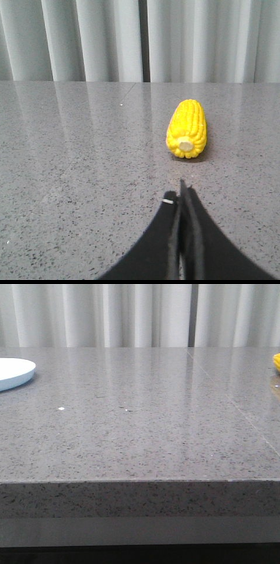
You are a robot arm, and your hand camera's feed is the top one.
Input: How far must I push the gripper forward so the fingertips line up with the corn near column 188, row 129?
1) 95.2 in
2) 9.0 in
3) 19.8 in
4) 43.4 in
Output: 2
